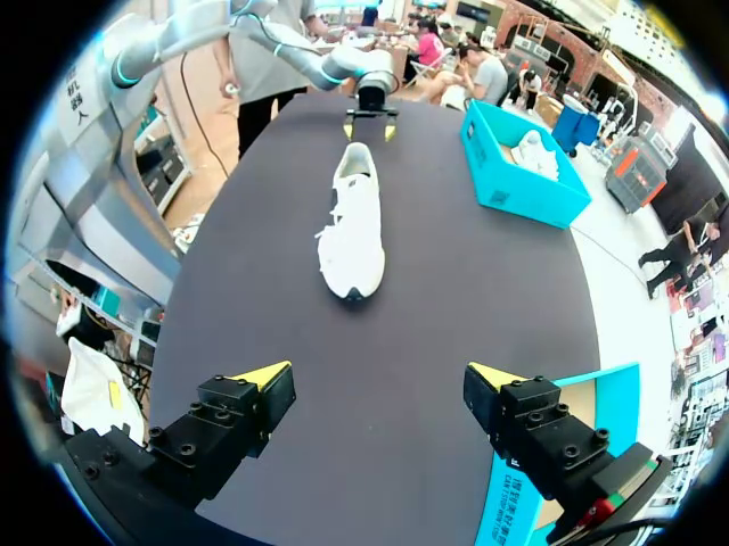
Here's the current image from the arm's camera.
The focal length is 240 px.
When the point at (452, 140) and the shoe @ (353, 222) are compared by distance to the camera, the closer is the shoe @ (353, 222).
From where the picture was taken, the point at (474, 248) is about 0.46 m away.
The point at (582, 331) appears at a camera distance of 0.40 m.
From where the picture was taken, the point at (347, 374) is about 0.34 m away.
